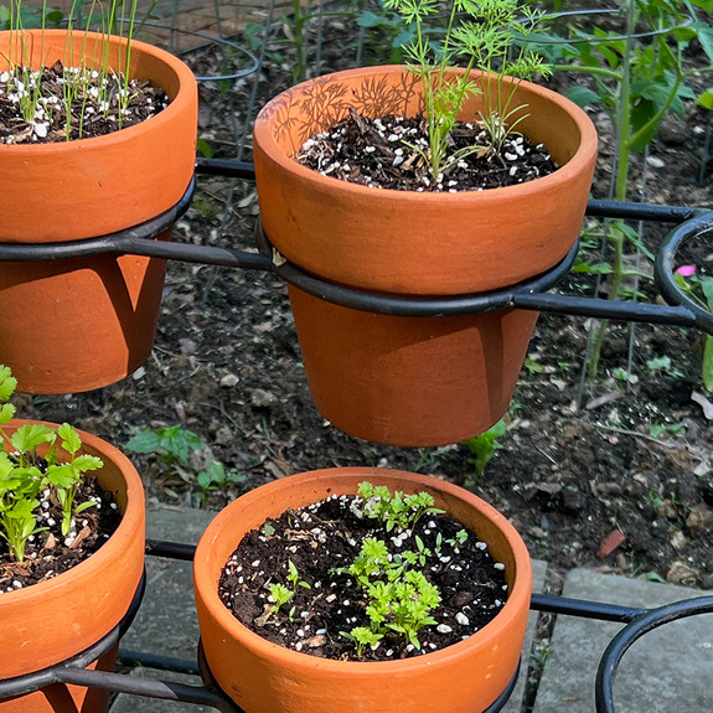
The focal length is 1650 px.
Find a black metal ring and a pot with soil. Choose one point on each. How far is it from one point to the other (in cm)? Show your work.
Black metal ring: pixel (407, 300), depth ≈ 93.4 cm
Pot with soil: pixel (414, 253), depth ≈ 91.6 cm
Gap across the image ≈ 2.6 cm
Depth gap = 93.4 - 91.6 = 1.8 cm
Distance = √(gap across the image² + depth gap²) = √(2.6² + 1.8²) = 3.2 cm
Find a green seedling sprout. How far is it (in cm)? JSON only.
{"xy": [394, 506], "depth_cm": 102.6}
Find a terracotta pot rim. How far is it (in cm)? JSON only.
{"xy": [438, 196], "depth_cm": 90.3}
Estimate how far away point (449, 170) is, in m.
0.994
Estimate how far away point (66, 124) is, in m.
1.034
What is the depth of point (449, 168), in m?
0.995
